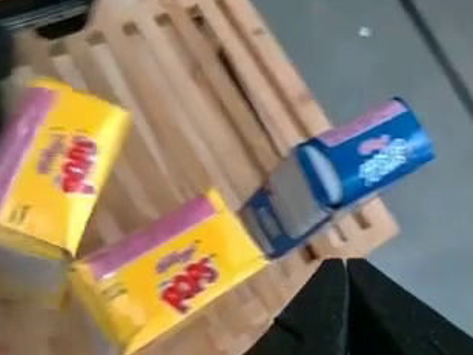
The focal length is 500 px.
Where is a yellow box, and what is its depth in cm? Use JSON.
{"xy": [148, 282], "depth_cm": 18.9}
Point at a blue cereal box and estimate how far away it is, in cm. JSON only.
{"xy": [357, 159], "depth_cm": 24.0}
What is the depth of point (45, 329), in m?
0.279
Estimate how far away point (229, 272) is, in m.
0.203
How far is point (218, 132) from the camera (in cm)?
36.5
